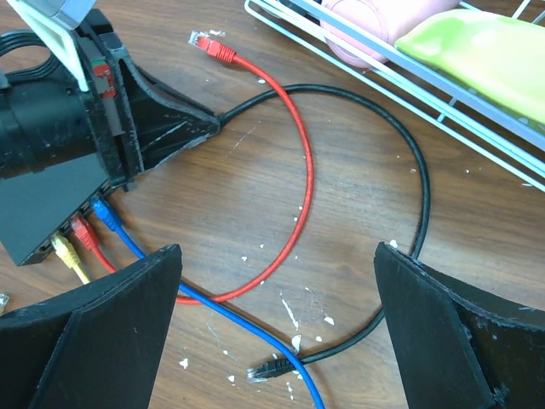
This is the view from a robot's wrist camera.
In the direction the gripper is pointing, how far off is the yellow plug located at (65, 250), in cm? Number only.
9.3
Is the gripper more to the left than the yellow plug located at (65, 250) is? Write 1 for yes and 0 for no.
0
